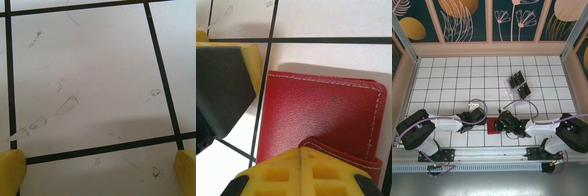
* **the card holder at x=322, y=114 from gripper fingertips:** 2.7 cm
